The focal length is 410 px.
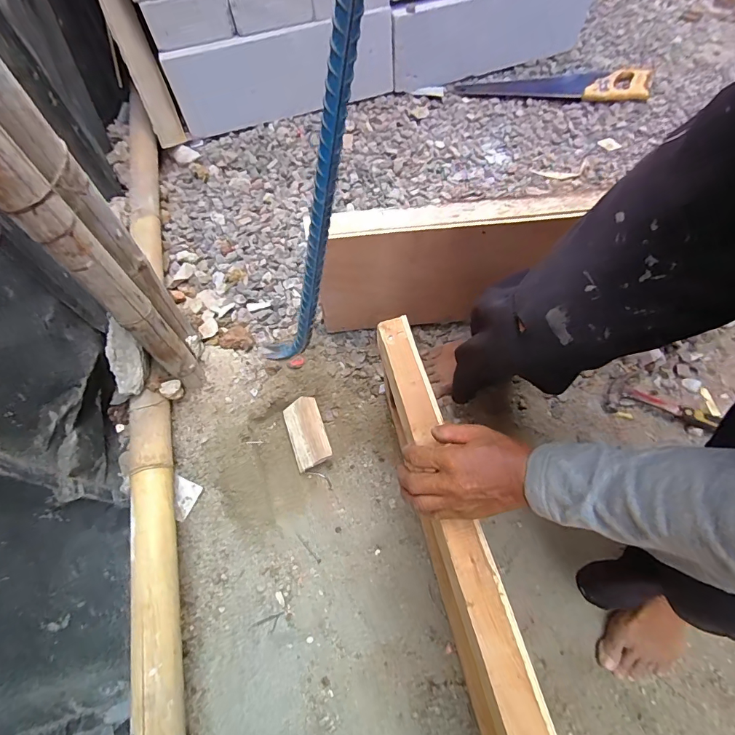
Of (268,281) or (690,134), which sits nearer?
(690,134)

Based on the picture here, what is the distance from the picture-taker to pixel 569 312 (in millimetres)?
372

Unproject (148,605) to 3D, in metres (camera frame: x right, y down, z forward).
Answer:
(-0.285, 0.311, 0.540)

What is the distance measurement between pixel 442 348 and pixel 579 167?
2.173 feet

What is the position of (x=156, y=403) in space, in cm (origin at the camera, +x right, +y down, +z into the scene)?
(-34.8, 6.0, 68.4)

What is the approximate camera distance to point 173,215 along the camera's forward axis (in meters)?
1.02

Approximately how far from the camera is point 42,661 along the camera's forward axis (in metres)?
0.46

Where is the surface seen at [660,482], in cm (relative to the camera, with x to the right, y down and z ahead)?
(20.3, 8.0, 28.7)

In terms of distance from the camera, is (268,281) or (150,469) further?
(268,281)

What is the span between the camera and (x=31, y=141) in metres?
0.40

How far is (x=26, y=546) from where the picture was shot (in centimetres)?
48.4

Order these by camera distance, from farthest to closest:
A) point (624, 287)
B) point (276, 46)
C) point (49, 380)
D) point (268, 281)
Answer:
point (276, 46) > point (268, 281) > point (49, 380) > point (624, 287)

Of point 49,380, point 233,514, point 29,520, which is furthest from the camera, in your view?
point 233,514

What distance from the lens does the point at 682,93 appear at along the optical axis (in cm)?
117.0

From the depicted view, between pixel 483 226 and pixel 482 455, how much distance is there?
1.253 ft

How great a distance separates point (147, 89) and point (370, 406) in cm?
96.1

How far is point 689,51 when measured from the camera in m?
1.28

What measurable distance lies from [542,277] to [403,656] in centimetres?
59.4

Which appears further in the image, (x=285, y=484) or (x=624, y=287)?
(x=285, y=484)

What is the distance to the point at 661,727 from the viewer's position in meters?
0.59

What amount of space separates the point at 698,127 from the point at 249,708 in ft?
2.87

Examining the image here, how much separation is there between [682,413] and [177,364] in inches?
36.35

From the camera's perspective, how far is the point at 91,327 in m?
0.61
